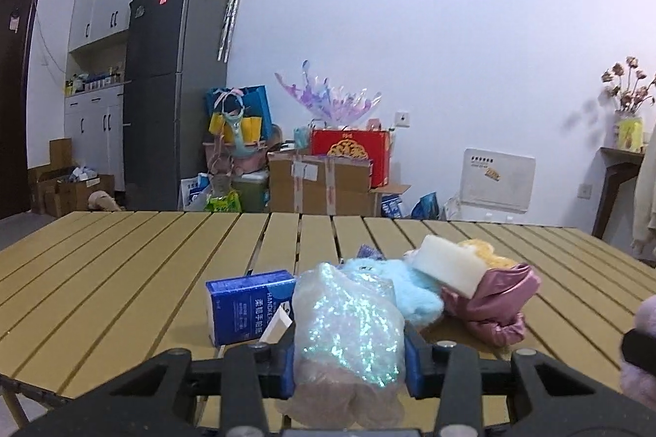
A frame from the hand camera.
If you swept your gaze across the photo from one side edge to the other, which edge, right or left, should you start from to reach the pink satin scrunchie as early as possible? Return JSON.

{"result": "right"}

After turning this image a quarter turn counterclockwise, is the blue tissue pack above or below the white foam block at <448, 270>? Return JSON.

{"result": "below"}

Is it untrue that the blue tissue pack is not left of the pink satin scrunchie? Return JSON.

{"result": "yes"}

